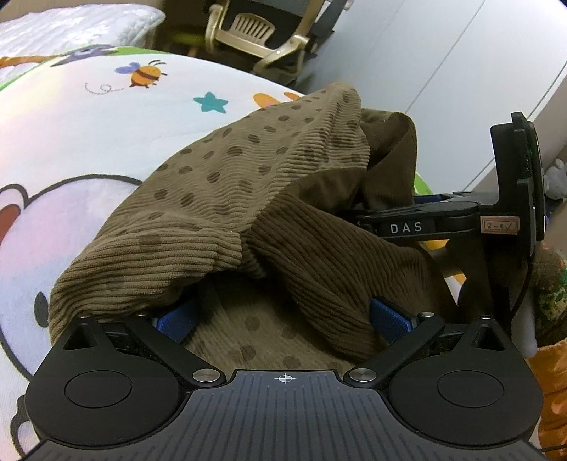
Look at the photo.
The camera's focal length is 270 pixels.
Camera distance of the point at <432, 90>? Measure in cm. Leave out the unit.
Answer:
72.1
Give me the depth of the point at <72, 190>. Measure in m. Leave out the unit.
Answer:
0.150
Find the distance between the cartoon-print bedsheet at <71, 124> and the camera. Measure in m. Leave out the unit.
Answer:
0.177
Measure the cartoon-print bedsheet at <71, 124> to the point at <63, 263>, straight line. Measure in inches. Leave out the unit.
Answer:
6.0
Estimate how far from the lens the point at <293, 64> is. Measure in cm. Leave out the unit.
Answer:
99.2
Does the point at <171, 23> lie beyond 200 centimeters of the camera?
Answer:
Nope
